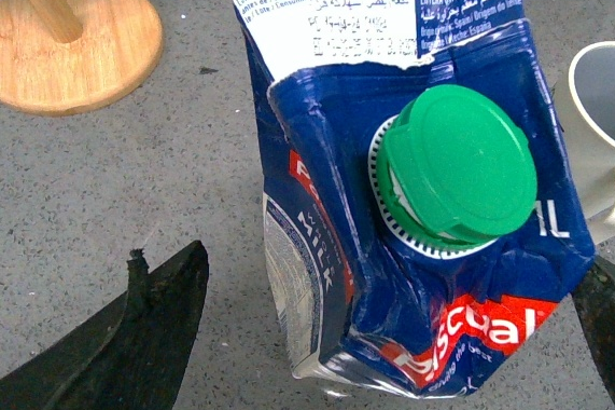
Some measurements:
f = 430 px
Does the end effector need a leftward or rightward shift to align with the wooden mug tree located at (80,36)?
left

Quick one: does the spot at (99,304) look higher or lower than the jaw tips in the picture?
lower

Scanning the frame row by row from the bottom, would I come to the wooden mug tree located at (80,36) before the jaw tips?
no

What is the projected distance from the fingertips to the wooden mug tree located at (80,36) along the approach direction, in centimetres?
24.6 centimetres

